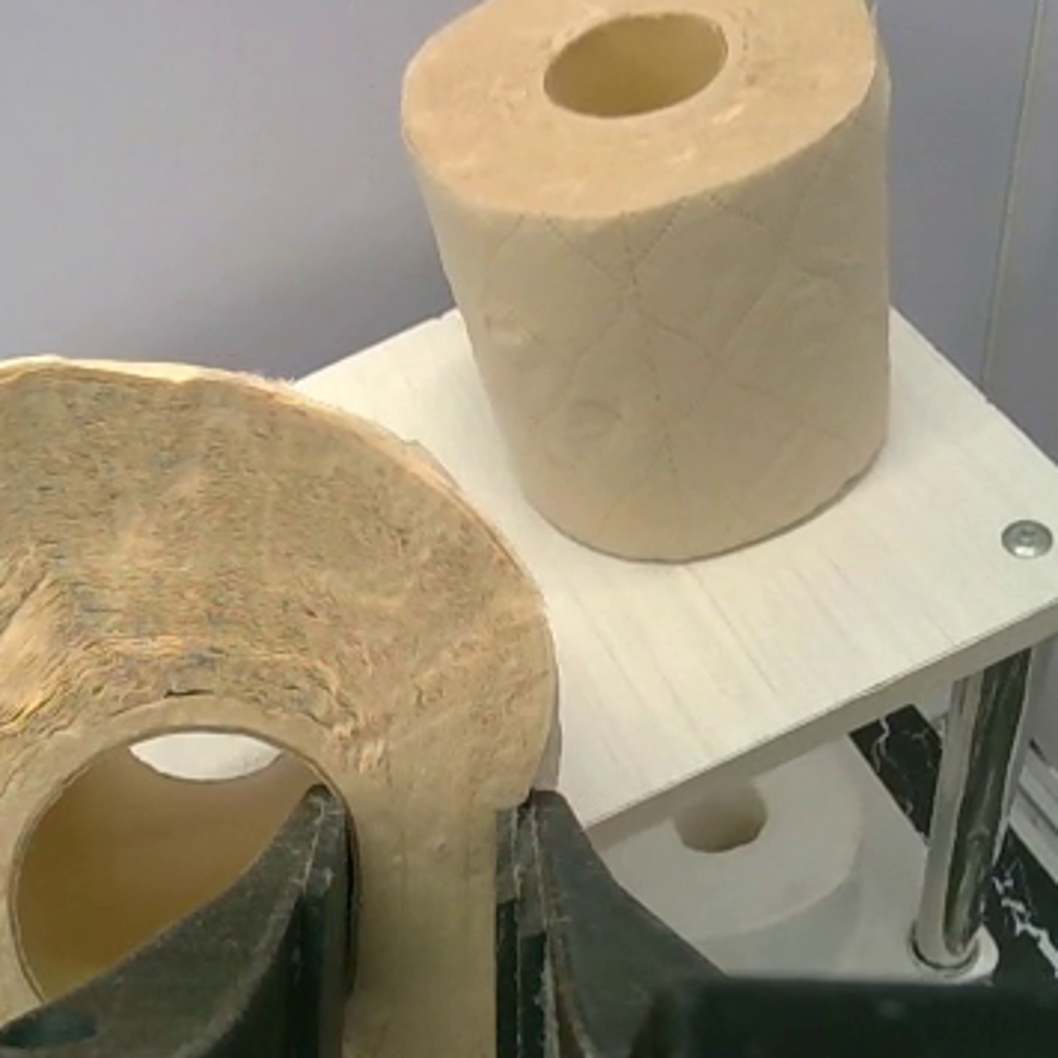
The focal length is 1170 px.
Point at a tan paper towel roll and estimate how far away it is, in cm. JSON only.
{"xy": [646, 138], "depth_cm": 23.9}
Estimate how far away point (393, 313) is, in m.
0.421
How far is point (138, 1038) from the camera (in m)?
0.069
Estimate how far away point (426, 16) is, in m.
0.354
